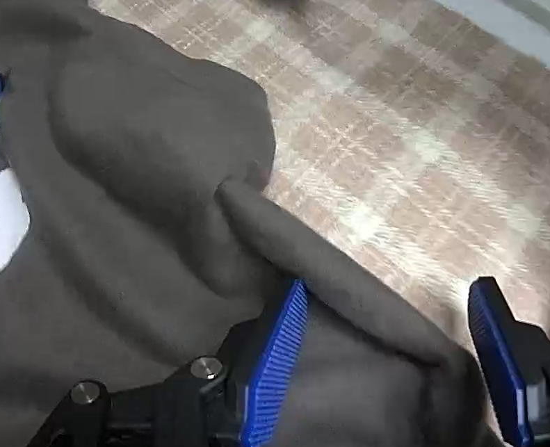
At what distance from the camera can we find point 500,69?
15.0 cm

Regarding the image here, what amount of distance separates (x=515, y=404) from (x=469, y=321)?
0.145 feet

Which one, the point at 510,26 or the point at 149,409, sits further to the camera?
the point at 510,26

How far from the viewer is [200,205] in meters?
0.14

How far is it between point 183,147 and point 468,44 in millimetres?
124

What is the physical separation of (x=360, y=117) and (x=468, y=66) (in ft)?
0.17

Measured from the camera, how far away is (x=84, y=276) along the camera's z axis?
0.15 metres

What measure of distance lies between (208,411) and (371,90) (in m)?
0.13

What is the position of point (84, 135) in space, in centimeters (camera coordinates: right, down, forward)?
(-7.5, -3.1, 15.2)

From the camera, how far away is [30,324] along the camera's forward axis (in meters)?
0.14

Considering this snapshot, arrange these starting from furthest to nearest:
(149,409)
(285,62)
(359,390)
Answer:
(285,62) > (359,390) > (149,409)

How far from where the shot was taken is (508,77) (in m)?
0.15

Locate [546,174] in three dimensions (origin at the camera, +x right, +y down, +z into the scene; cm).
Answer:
(9.8, -1.7, 13.2)

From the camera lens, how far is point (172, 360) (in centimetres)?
13.6

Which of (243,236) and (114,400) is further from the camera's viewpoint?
(243,236)

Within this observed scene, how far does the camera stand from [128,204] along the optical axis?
0.15 metres

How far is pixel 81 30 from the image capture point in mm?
164

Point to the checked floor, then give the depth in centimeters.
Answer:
[455, 142], 14.3 centimeters
